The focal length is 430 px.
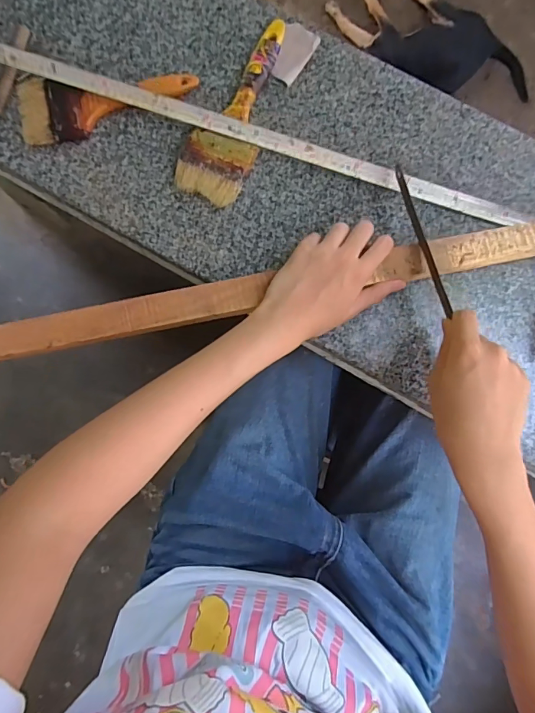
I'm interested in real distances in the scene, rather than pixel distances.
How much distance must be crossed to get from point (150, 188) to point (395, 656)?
543 mm

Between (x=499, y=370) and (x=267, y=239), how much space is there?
250 millimetres

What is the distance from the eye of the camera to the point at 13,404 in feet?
3.456

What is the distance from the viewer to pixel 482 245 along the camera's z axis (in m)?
0.410

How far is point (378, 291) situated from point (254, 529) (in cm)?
27.6

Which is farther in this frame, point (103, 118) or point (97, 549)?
point (97, 549)

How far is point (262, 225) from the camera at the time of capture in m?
0.446

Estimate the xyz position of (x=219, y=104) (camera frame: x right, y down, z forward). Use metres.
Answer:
(-0.052, -0.270, 0.458)

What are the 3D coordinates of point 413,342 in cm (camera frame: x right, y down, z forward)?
(14.8, -1.4, 43.2)

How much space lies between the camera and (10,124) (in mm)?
457

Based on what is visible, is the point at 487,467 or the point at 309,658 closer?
the point at 487,467

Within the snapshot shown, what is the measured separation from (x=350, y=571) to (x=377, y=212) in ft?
1.219

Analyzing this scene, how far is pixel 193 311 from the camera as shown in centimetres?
41.0

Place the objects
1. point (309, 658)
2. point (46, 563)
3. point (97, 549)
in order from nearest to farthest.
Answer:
point (46, 563) → point (309, 658) → point (97, 549)

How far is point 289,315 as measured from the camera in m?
0.378

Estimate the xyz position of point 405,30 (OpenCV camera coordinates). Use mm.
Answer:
(464, -1091, 1434)

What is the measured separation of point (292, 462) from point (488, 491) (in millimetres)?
223

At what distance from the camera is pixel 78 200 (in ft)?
1.481

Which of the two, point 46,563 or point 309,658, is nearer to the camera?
point 46,563

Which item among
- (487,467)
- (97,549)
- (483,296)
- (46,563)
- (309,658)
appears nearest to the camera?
(46,563)

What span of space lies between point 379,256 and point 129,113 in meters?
0.309

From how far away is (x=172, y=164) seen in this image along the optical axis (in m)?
0.453

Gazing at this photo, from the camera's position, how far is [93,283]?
1.155 meters
